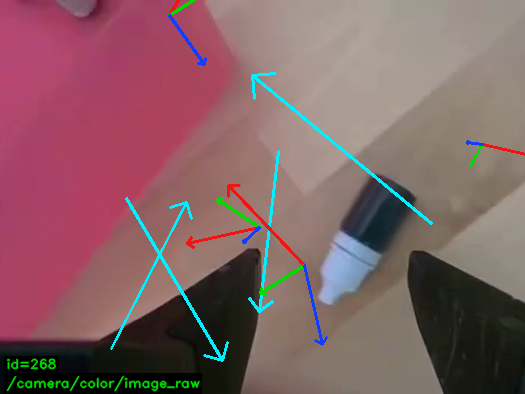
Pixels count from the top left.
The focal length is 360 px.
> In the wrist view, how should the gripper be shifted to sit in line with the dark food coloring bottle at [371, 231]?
right 1.3 cm, up 0.1 cm
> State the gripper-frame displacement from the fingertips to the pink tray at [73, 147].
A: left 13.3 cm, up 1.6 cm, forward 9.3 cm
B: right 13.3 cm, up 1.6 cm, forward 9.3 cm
A
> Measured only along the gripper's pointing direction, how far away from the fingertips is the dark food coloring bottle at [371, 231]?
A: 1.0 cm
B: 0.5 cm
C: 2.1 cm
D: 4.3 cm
C
